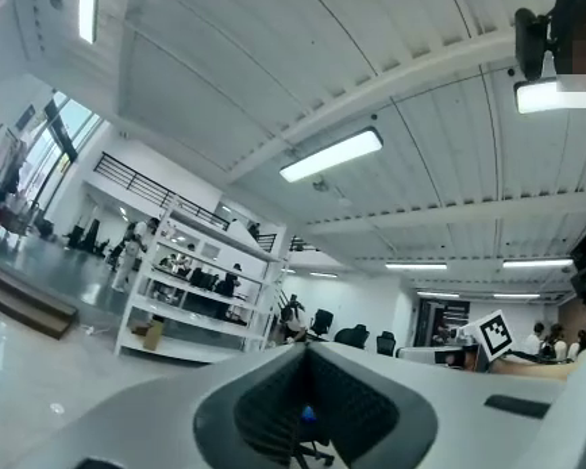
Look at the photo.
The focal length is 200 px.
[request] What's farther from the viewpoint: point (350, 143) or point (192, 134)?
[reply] That would be point (192, 134).
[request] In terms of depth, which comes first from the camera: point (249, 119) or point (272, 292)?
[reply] Looks like point (249, 119).
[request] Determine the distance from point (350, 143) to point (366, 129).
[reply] It comes to 0.6 feet.
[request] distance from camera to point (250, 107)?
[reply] 6.2 feet from the camera.
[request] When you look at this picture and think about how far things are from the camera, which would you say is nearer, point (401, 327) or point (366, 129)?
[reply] Should be point (366, 129).
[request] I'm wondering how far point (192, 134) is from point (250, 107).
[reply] My estimate is 3.7 feet.
